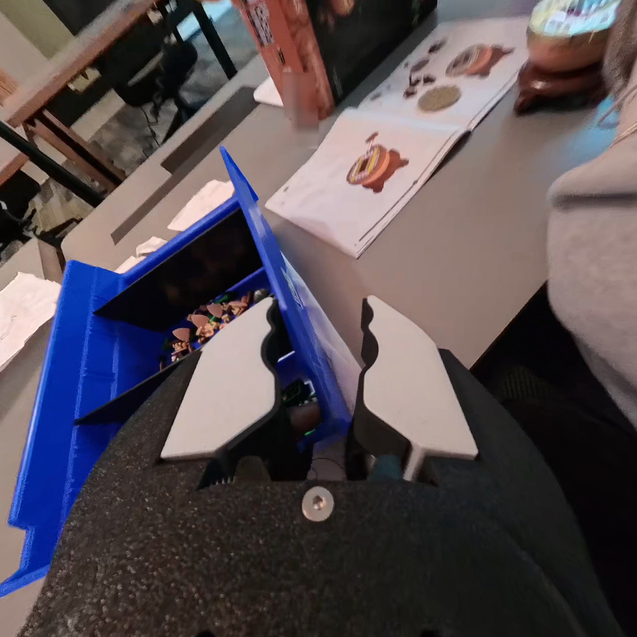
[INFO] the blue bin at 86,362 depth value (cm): 24.3
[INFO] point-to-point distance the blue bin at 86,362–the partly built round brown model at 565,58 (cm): 50.0
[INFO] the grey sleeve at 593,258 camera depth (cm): 11.9
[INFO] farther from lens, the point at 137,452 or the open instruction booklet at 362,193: open instruction booklet at 362,193
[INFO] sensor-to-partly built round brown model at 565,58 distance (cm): 23.1
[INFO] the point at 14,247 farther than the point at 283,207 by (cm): 192.7
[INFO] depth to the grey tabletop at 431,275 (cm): 24.2
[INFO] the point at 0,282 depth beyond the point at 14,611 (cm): 30.2
